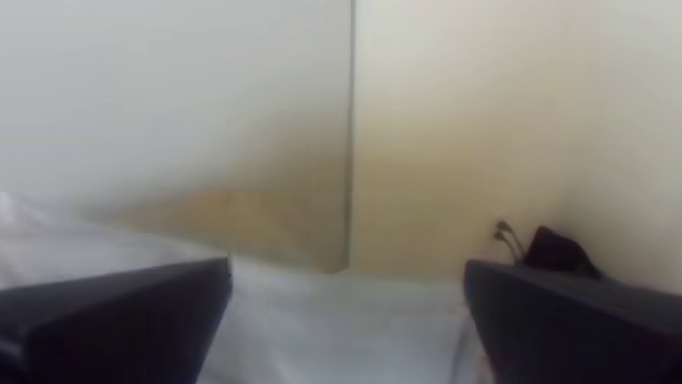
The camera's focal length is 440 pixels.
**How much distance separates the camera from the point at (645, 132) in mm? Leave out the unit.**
1090

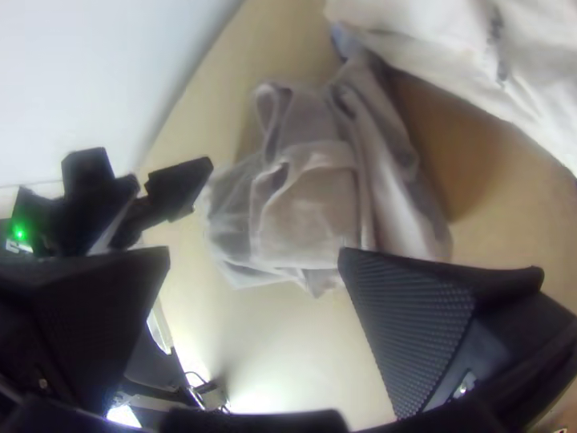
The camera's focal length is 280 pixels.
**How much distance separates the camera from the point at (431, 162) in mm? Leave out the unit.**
200

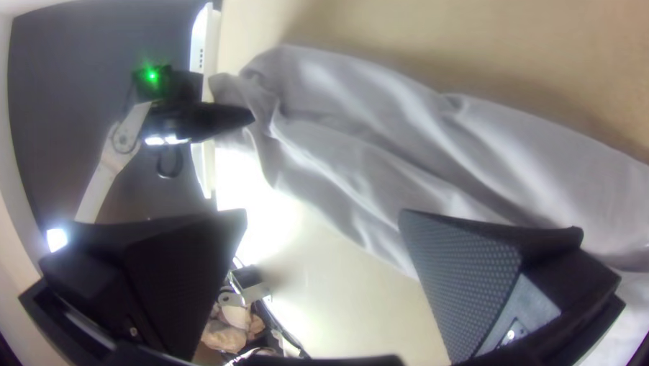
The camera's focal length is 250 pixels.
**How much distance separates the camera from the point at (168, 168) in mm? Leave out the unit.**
313

